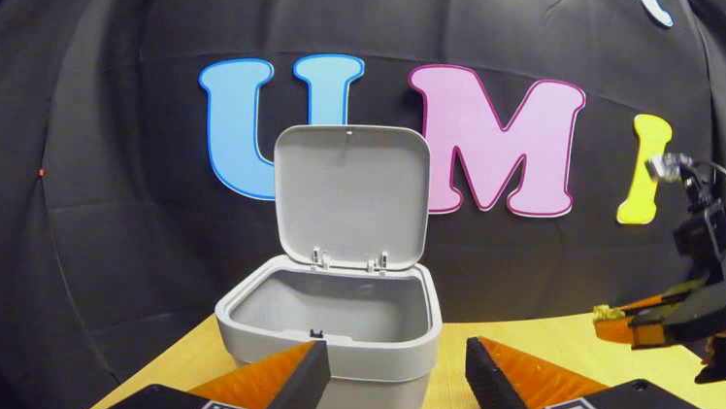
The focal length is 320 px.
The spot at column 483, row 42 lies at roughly 0.463 m from the camera.
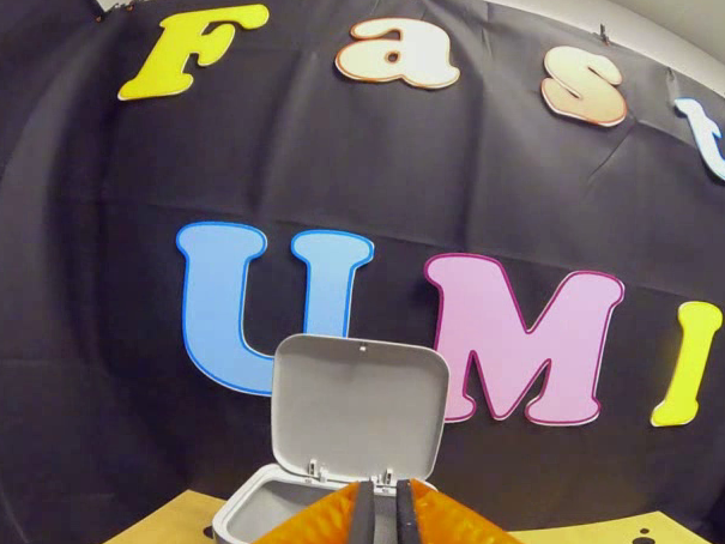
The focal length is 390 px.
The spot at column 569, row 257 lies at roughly 0.569 m from the camera.
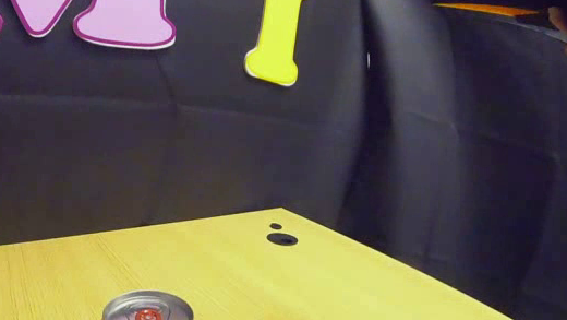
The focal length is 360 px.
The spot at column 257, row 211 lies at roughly 0.765 m from the camera.
